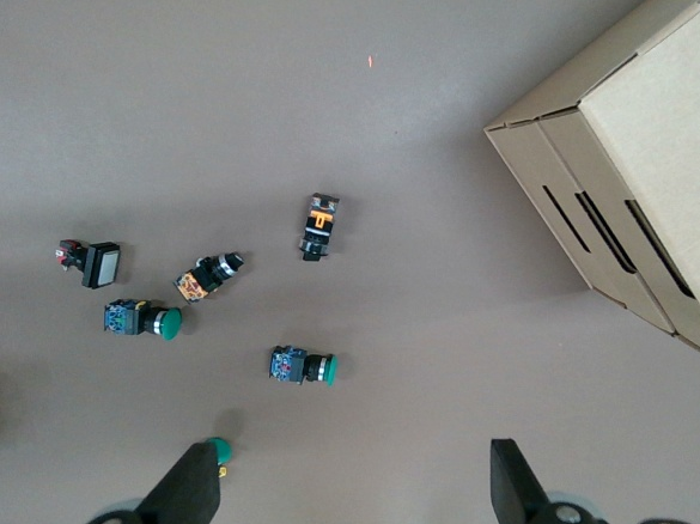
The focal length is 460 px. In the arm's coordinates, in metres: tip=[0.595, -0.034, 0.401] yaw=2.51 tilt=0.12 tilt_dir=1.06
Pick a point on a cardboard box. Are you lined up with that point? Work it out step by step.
Cardboard box: pixel (634, 148)
Spot straight below the gripper: (368, 249)
Error right in the picture ≈ 0.173 m
Error up in the picture ≈ 0.107 m
Picture right, in the arm's axes = (cos(yaw), sin(yaw)) = (cos(2.51), sin(2.51)) = (-0.807, 0.590)
Picture up, in the arm's axes = (-sin(yaw), cos(yaw)) = (-0.590, -0.807)
Move = error right × picture right + error up × picture up = 0.173 × (-0.807, 0.590) + 0.107 × (-0.590, -0.807) = (-0.203, 0.016) m
New position = tip + move = (0.595, -0.034) + (-0.203, 0.016) = (0.392, -0.018) m
Length of the move = √((-0.203)² + 0.016²) = 0.204 m
Lined up (within 0.02 m)? 0.204 ≥ 0.02, so no
